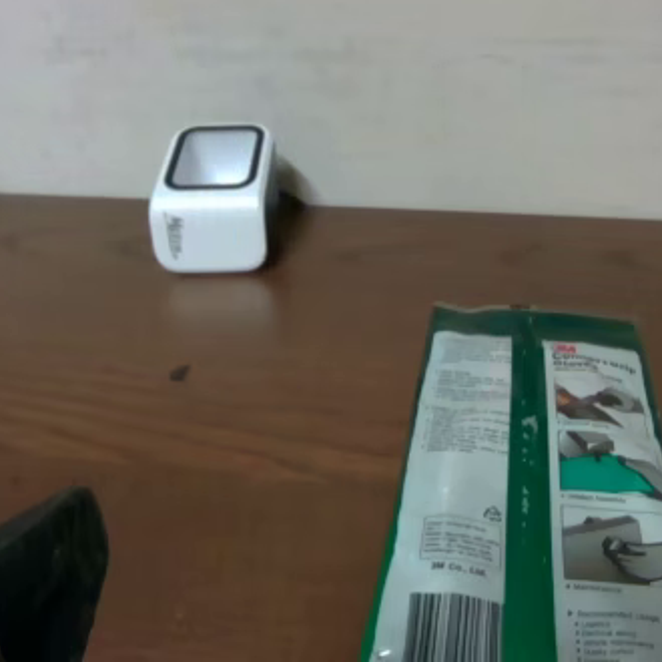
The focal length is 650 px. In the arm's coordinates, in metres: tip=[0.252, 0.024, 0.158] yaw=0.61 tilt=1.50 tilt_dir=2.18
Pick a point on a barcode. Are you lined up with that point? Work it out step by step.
Barcode: at (454, 620)
Going straight down, the gripper lands: below the image
Offset right in the image ≈ 0.010 m
Offset up in the image ≈ 0.091 m
Image right, in the arm's axes = (cos(yaw), sin(yaw)) = (cos(0.61), sin(0.61)) = (0.820, 0.573)
Image up, in the arm's axes = (-sin(yaw), cos(yaw)) = (-0.573, 0.820)
Move = offset right · image right + offset up · image up = 0.010 · (0.820, 0.573) + 0.091 · (-0.573, 0.820) = (-0.044, 0.080) m
Target = tip + move = (0.252, 0.024) + (-0.044, 0.080) = (0.208, 0.104) m
Length of the move = √((-0.044)² + 0.080²) = 0.091 m
Lined up (within 0.02 m)? 0.091 ≥ 0.02, so no
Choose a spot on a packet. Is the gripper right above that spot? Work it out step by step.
Packet: at (542, 564)
Going straight down, the gripper lands: below the image
Offset right in the image ≈ 0.046 m
Offset up in the image ≈ 0.117 m
Image right, in the arm's axes = (cos(yaw), sin(yaw)) = (cos(0.61), sin(0.61)) = (0.820, 0.573)
Image up, in the arm's axes = (-sin(yaw), cos(yaw)) = (-0.573, 0.820)
Move = offset right · image right + offset up · image up = 0.046 · (0.820, 0.573) + 0.117 · (-0.573, 0.820) = (-0.029, 0.122) m
Target = tip + move = (0.252, 0.024) + (-0.029, 0.122) = (0.223, 0.146) m
Length of the move = √((-0.029)² + 0.122²) = 0.125 m
Lined up (within 0.02 m)? 0.125 ≥ 0.02, so no
